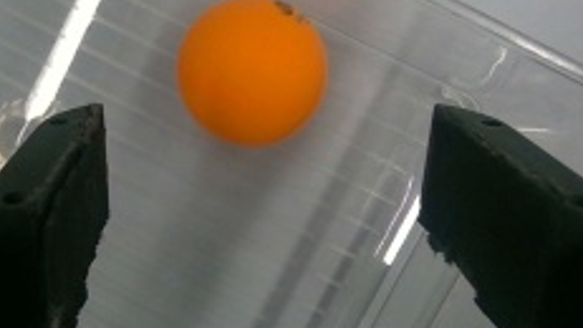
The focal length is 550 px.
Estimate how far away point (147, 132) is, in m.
0.182
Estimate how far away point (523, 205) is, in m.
0.075
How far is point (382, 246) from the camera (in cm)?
17.7
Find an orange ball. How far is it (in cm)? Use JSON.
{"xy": [253, 51], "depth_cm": 13.6}
